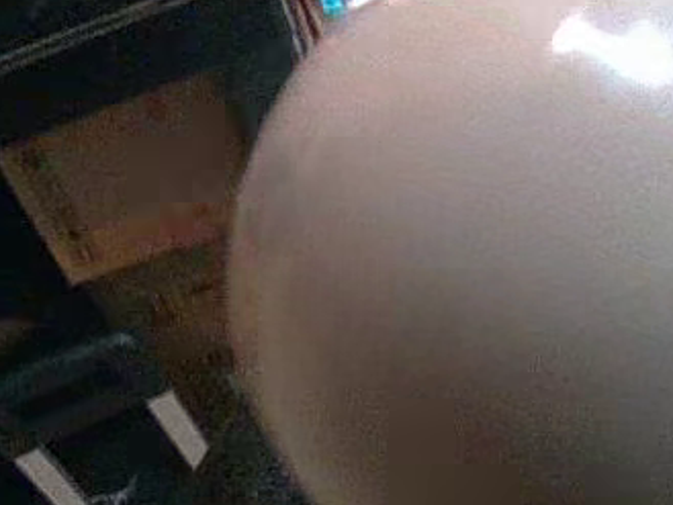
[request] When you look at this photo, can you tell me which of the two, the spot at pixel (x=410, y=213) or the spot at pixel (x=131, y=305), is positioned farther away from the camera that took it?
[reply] the spot at pixel (x=131, y=305)
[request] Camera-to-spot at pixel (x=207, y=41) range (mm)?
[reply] 595 millimeters
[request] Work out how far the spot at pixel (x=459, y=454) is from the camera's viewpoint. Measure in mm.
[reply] 51 millimeters
